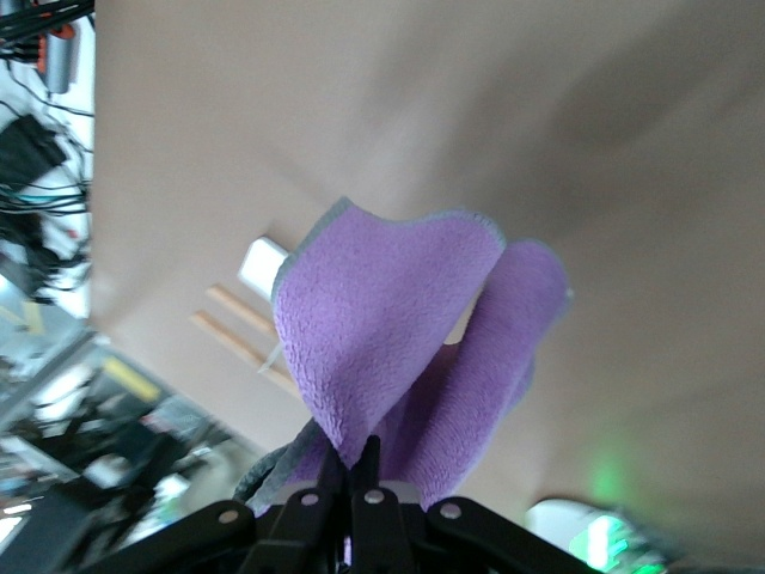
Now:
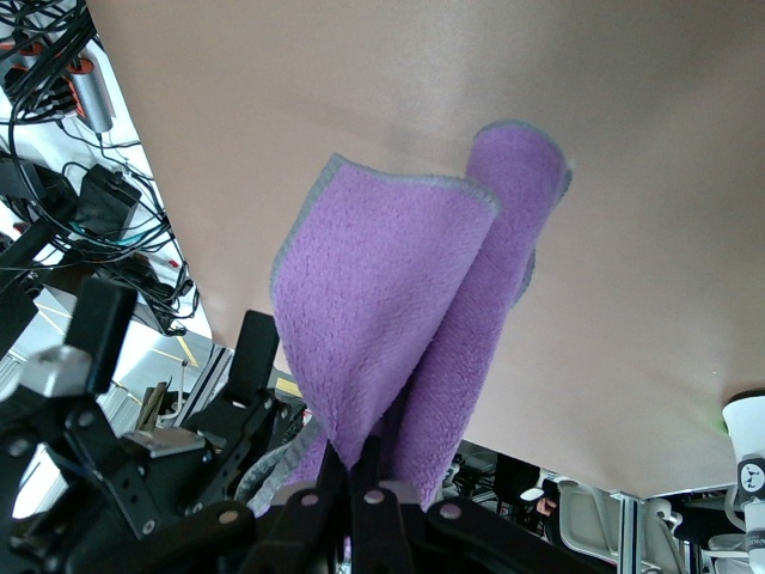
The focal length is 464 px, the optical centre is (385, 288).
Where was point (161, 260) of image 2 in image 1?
[61, 226]
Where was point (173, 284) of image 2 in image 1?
[65, 253]
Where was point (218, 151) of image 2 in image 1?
[172, 156]
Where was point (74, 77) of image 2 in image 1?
[50, 37]
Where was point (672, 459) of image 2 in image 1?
hidden
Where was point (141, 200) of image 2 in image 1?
[67, 165]
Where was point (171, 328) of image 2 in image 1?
[37, 294]
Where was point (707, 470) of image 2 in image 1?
hidden
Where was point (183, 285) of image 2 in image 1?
[75, 258]
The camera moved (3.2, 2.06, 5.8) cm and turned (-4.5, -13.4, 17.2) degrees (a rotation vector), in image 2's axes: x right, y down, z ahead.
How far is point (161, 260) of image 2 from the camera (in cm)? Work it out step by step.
Match in image 1: (61, 226)
Lens distortion: small
With the camera's turn undone = (61, 226) rotated by (4.5, 13.4, -17.2) degrees = (191, 271)
Parallax in x = 191 - 161 = 30 px
Pixels from centre = 191 - 385 = -194 px
Depth = (focal length * move right - pixels from centre * move ahead) / parallax = (464 * 3.2 - (-194) * 5.8) / 30 = (1484.8 - (-1125.2)) / 30 = 2610 / 30 = 87.0 cm
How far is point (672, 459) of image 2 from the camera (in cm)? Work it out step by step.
Match in image 1: hidden, so can't triangulate
Depth: about 83.3 cm
